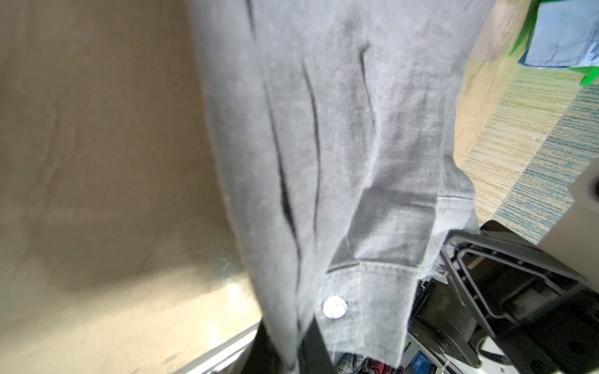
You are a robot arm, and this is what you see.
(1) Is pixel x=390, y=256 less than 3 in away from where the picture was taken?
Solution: no
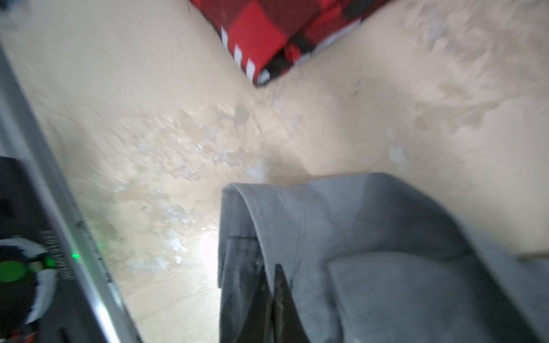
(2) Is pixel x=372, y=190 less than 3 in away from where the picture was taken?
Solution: no
